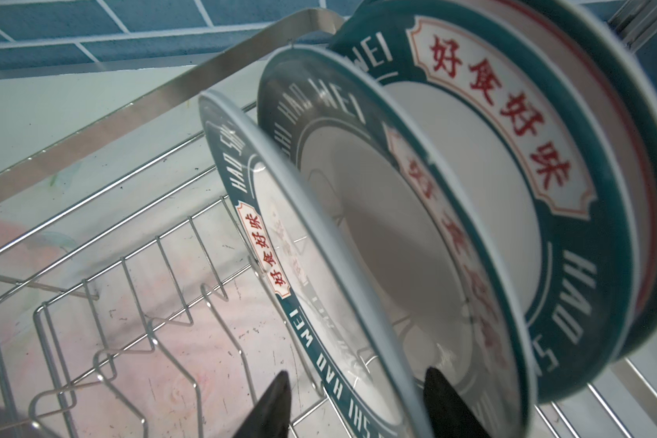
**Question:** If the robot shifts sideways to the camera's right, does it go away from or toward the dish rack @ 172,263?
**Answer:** away from

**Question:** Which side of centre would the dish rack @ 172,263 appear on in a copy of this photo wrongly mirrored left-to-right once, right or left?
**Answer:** right

